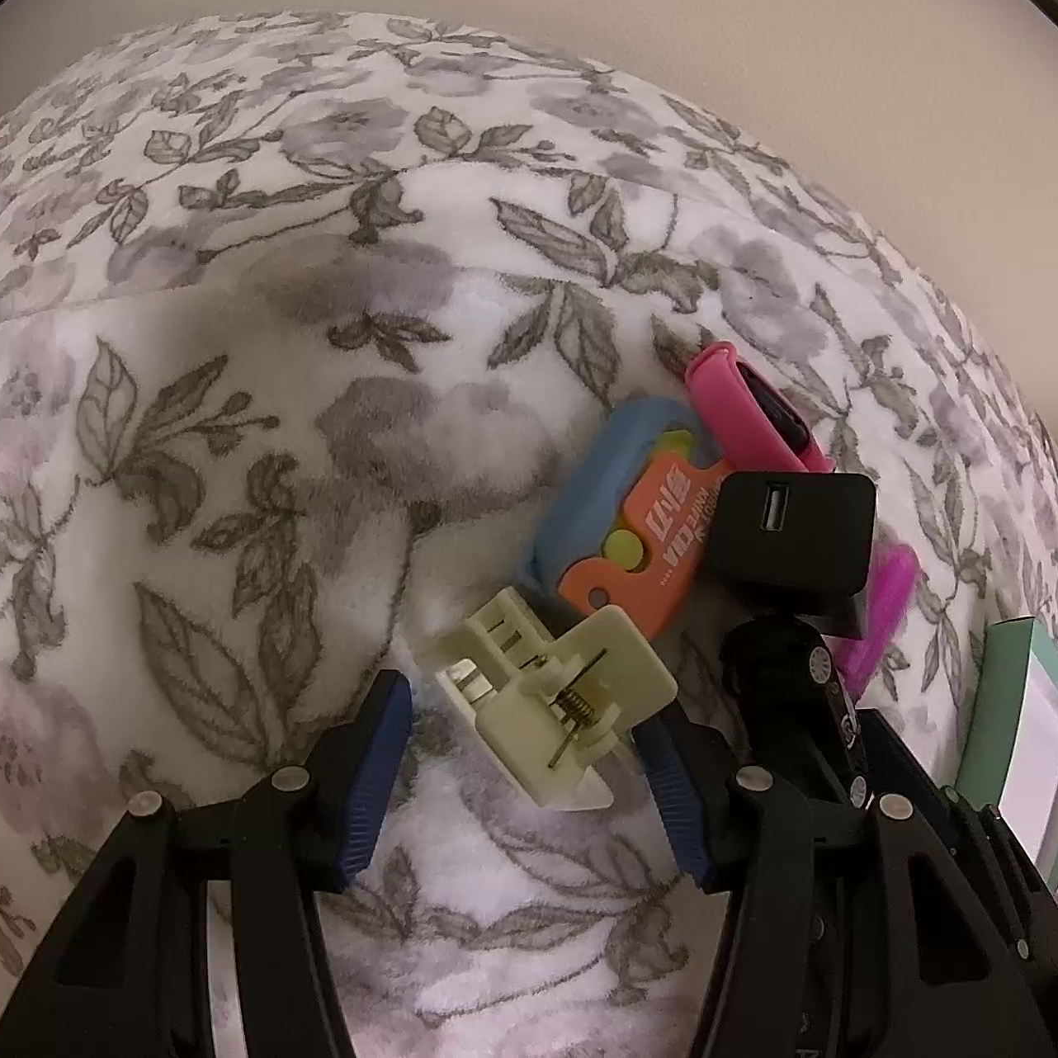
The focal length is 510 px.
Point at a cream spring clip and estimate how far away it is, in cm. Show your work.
Position in the image: (552, 712)
Endpoints: (489, 750), (639, 629)
Apparent size = √((639 − 489)² + (750 − 629)²) = 193 px
Real size ≈ 3.4 cm
Depth = focal length × real size ÷ apparent size = 510 × 3.4 ÷ 193 = 9.0 cm
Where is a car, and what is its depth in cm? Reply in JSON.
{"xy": [791, 687], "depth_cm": 11.3}
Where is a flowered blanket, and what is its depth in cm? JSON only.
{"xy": [189, 480], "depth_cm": 12.0}
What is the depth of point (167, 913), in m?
0.042
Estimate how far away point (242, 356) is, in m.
0.131
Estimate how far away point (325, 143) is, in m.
0.159
